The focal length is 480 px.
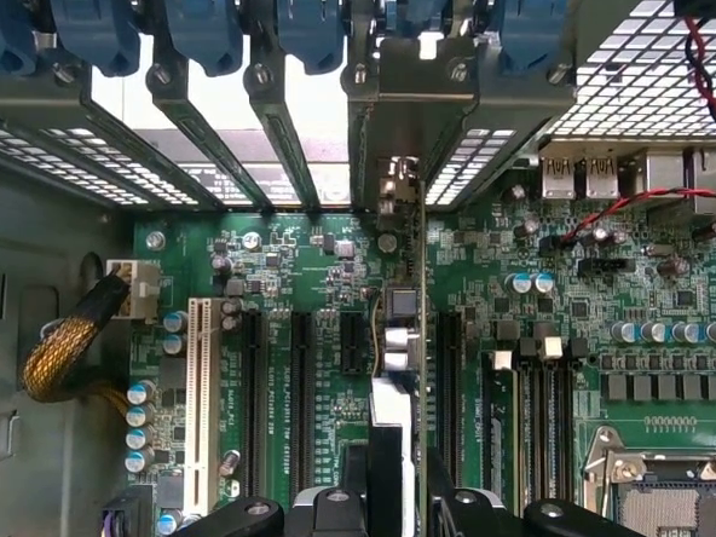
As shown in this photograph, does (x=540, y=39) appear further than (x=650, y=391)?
No

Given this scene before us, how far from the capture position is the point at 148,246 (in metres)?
0.206

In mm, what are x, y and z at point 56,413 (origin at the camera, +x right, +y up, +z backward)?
(-107, -51, -164)

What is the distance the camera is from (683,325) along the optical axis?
198mm

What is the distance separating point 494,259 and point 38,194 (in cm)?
17.4

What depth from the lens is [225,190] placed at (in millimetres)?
177

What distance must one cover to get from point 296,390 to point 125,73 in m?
0.140

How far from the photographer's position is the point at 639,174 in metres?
0.187

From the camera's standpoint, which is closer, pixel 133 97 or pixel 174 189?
pixel 133 97

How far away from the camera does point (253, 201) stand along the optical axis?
0.193 meters

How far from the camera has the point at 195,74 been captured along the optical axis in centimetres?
10.0

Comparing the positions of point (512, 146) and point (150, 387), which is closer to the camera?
point (512, 146)

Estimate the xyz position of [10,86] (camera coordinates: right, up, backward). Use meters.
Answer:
(-0.072, 0.038, -0.098)

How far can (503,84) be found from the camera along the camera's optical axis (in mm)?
99

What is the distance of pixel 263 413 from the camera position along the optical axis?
0.199 metres

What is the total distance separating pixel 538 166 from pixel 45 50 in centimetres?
17.0

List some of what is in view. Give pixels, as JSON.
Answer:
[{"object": "gpu", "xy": [394, 386]}]
